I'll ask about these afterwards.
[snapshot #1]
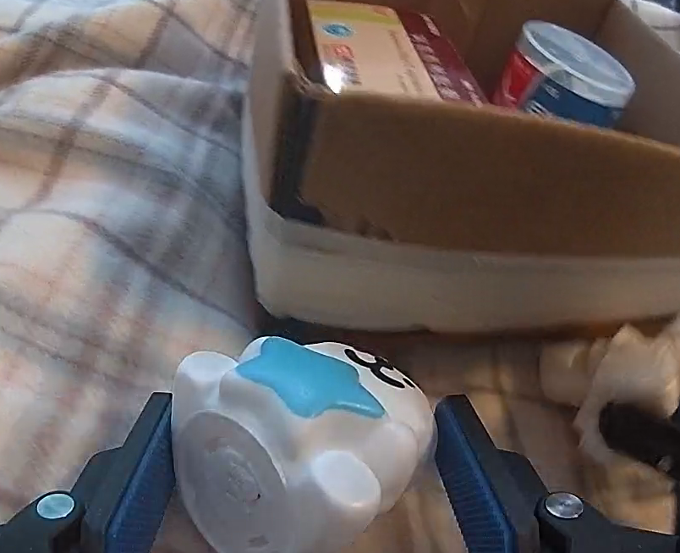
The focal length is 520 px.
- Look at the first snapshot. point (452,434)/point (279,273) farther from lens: Point (279,273)
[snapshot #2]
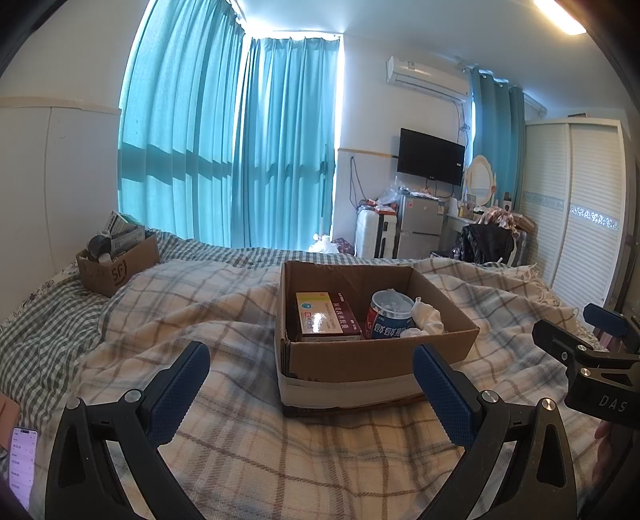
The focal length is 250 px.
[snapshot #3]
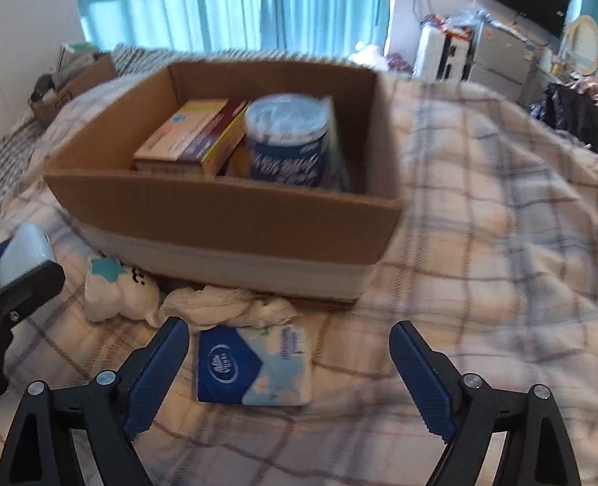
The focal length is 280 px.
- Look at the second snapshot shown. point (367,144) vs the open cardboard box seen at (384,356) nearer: The open cardboard box seen at (384,356)
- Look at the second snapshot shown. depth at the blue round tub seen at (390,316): 28.9 cm
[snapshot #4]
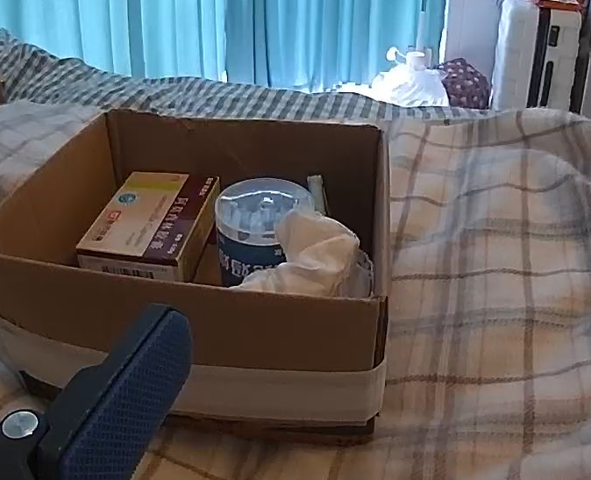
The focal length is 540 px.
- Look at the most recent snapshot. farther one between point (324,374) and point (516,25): Point (516,25)
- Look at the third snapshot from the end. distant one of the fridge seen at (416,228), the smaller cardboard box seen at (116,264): The fridge
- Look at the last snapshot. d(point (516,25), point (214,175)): 159.6 cm
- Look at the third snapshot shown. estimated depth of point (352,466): 10.8 cm
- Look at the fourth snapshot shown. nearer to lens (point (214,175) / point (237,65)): Point (214,175)
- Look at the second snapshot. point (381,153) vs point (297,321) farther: Point (381,153)
